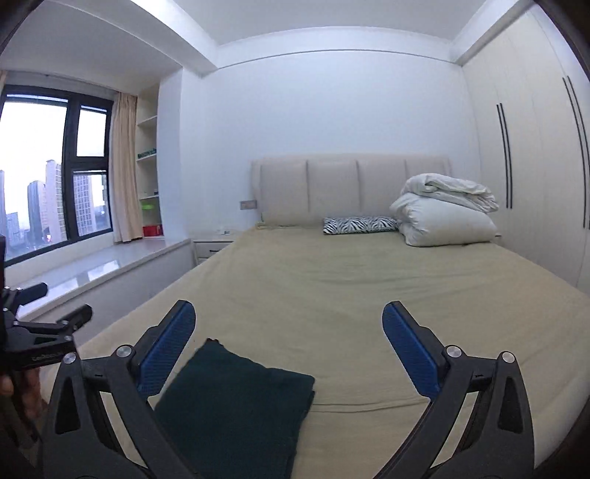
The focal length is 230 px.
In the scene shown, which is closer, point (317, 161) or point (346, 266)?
point (346, 266)

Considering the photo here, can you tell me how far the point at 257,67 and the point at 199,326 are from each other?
99.41 inches

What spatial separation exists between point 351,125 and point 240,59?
59.22 inches

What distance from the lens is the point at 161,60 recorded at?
154.8 centimetres

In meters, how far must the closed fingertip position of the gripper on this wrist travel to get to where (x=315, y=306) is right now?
0.571

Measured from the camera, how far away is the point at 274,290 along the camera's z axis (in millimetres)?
800

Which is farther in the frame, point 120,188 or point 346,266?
point 120,188

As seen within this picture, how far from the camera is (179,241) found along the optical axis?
1.910m

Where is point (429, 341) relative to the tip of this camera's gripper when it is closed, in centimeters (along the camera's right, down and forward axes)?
(5.6, 0.5, -5.7)

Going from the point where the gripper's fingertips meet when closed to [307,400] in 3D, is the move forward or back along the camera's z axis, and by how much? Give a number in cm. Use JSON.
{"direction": "forward", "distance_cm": 16.4}

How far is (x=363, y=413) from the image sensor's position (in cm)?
27.9

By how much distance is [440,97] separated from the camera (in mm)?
1617

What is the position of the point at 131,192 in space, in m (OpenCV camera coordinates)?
(-1.729, -0.498, 2.045)

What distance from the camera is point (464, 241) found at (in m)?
1.027

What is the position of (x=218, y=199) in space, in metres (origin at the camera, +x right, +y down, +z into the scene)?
(-0.759, -0.412, 2.356)

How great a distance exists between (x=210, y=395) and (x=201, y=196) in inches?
89.79

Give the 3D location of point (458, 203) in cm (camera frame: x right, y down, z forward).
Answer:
(96.8, -19.3, 103.1)

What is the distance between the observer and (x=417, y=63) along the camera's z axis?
1.586 meters

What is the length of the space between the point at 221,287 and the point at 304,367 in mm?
520

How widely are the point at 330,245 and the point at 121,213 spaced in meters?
2.143

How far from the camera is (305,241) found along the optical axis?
4.869 ft

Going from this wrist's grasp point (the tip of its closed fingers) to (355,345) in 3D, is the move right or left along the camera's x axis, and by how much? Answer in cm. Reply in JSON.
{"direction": "right", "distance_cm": 15.2}

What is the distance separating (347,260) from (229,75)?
2.392 m

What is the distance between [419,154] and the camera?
175.7 centimetres
